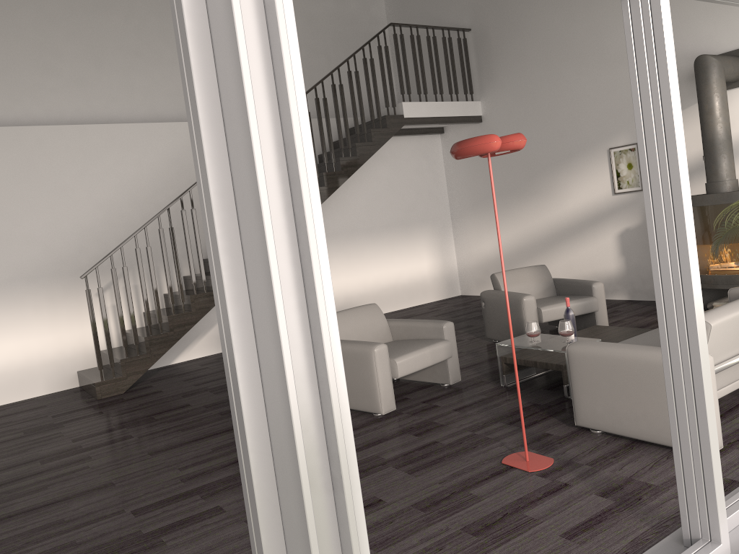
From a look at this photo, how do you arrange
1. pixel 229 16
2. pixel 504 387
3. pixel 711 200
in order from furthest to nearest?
pixel 711 200, pixel 504 387, pixel 229 16

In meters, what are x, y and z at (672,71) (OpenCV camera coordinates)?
(1.09, -0.65, 2.29)

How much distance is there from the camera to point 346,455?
1472mm

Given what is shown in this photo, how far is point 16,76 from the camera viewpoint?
7986mm

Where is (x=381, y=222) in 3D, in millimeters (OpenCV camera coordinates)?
(183, -456, 9808)

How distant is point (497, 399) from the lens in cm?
473

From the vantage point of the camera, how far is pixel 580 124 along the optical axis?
829 centimetres

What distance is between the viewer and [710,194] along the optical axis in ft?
20.8

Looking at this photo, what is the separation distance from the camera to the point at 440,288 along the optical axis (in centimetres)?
1043

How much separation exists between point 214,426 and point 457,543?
9.06 feet

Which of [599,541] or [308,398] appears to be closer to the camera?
[308,398]

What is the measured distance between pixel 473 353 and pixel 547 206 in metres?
3.43

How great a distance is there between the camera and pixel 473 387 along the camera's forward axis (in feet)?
16.8

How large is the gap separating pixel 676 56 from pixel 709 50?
14.2 inches

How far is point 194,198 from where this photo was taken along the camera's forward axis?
8.19m

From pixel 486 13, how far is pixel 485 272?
3.89 meters

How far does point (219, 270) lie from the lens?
1408 mm

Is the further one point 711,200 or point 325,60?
point 325,60

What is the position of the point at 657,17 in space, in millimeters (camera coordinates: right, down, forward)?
(1026, -838, 2282)

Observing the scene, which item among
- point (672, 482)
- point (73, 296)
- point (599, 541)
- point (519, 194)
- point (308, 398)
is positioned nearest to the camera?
point (308, 398)

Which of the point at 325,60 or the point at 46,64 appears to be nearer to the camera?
the point at 46,64

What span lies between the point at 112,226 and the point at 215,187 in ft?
22.3

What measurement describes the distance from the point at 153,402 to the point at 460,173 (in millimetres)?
6084
